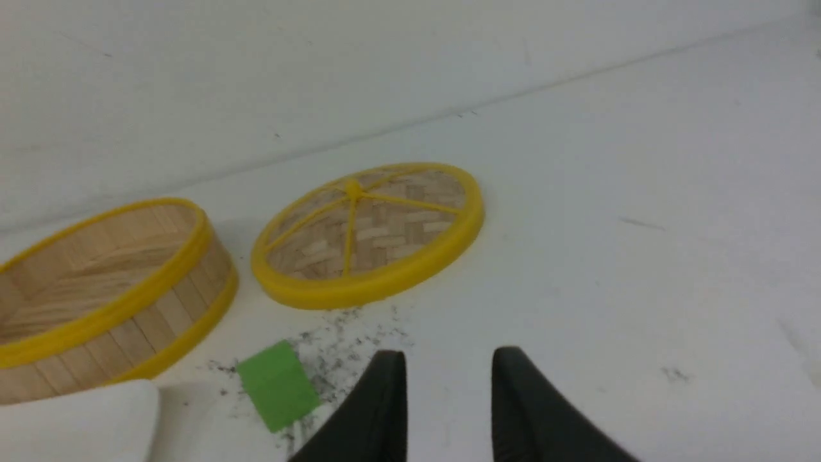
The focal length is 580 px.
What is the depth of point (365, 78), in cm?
73.6
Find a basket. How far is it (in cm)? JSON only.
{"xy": [138, 258], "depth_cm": 57.1}
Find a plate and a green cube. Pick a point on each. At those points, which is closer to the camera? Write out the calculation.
Plate: at (92, 425), depth ≈ 39.8 cm
Green cube: at (278, 385), depth ≈ 35.2 cm
Comparison: 35.2 < 39.8
Answer: green cube
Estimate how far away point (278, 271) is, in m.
0.494
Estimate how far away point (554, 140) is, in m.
0.606
